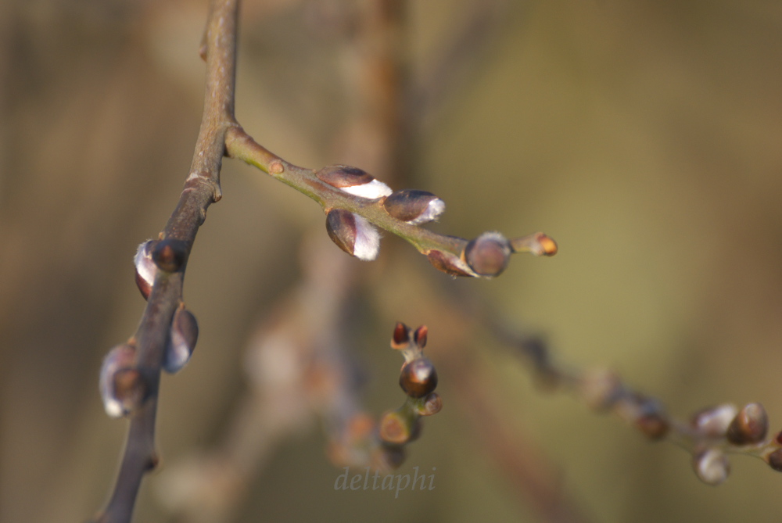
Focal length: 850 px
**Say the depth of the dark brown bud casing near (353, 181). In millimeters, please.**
It's 111 mm away.

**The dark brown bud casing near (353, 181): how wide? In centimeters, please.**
Approximately 0.3 cm.

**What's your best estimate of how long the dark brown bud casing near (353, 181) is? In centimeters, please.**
I'd say 1.0 cm.

